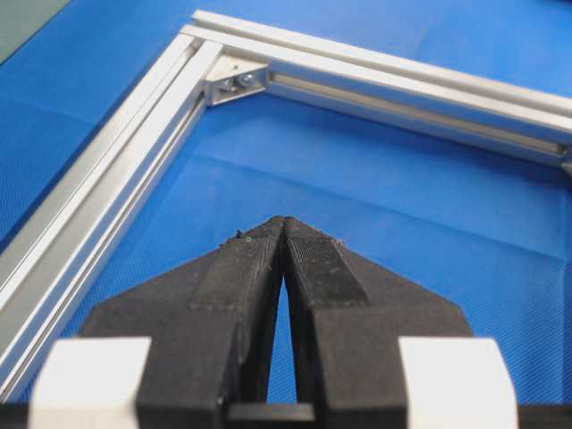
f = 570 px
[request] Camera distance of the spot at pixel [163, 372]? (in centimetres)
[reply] Maybe 6.4 cm.
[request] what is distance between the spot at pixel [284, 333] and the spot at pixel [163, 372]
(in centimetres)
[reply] I'd say 18.4 cm.
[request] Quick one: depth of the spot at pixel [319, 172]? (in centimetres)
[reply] Somewhere near 31.4 cm.
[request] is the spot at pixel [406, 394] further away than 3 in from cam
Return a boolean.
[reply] False
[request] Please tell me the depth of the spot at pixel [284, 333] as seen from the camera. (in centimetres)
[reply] The camera is 24.5 cm from the spot at pixel [284, 333].
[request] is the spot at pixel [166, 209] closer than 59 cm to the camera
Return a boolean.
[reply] True
